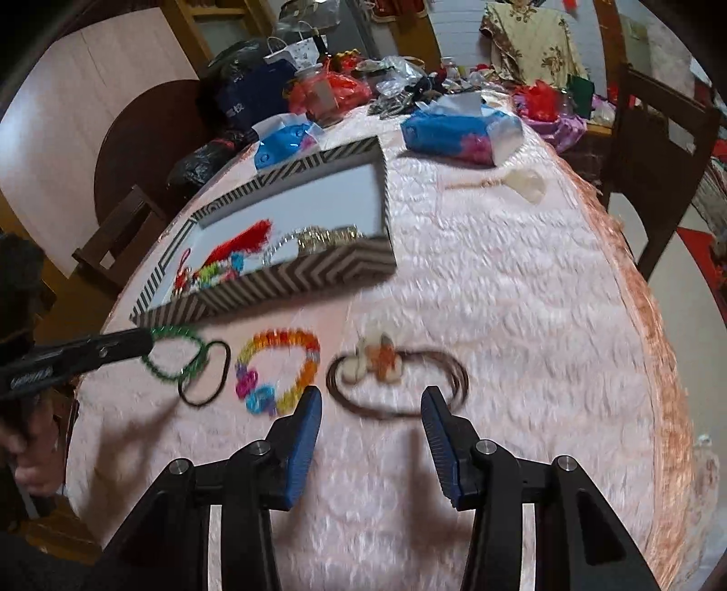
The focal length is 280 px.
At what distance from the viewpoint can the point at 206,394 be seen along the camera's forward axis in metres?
0.195

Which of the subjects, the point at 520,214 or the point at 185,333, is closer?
the point at 520,214

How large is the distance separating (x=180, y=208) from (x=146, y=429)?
0.918m

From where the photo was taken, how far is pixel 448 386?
5.68 inches

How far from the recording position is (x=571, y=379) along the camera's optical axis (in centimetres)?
12.0

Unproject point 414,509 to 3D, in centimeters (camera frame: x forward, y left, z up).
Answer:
(11.2, -2.3, -9.0)

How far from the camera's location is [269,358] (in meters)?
0.194

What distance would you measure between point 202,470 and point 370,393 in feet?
0.343

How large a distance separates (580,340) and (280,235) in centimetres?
29.0

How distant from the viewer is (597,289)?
0.460 ft

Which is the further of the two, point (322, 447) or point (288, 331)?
point (288, 331)

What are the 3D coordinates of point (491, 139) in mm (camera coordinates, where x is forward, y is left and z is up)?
(228, -133, 195)

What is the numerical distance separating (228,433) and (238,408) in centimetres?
2.0

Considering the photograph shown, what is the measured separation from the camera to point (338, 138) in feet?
1.522

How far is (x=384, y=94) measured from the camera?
1.558 ft

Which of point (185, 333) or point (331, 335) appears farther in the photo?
point (185, 333)

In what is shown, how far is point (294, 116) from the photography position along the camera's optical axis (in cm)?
40.1

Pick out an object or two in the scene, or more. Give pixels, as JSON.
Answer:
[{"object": "wooden chair", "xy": [659, 136]}, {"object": "brown cord bracelet", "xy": [395, 377]}]
